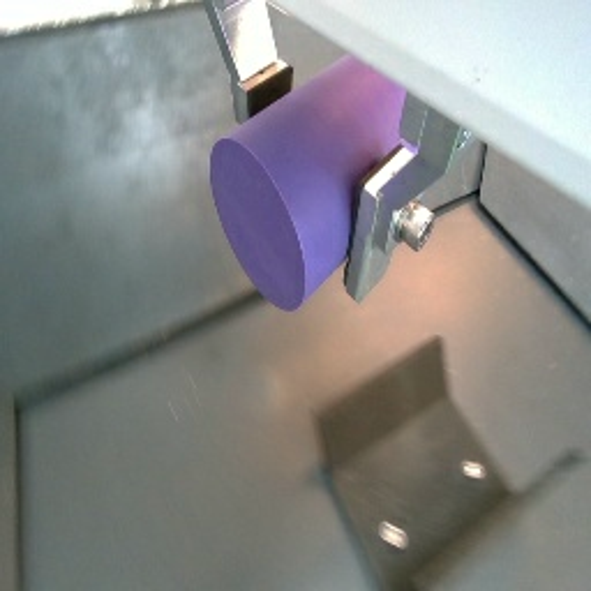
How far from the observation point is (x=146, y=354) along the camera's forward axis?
1.040 ft

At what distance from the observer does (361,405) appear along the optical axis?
0.27 meters

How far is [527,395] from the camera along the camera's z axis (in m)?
0.32

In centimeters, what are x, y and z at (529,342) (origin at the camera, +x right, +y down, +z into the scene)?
(23.1, 3.2, 34.3)

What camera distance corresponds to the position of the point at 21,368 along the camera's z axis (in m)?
0.28

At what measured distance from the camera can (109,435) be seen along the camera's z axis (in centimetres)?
28.0

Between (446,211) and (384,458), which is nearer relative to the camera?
(384,458)

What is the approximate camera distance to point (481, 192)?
1.434ft

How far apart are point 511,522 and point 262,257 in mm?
252

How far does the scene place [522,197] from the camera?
40.8cm

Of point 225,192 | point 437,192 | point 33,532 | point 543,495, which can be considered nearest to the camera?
point 225,192

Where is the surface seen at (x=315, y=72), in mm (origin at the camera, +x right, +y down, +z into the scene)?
(27, -171, 364)

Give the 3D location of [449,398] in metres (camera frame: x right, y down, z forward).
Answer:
(0.135, 0.063, 0.303)

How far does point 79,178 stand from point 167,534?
218mm

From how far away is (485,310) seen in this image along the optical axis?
0.36m

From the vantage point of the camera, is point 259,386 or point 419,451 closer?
point 419,451

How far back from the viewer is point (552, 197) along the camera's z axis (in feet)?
1.28

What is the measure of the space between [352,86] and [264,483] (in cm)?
21.3

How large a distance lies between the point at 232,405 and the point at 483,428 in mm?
209

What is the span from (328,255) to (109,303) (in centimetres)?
23.9

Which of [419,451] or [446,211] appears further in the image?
[446,211]

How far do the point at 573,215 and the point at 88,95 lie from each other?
47.2 centimetres

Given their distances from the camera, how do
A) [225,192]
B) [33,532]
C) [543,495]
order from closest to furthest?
[225,192] < [33,532] < [543,495]
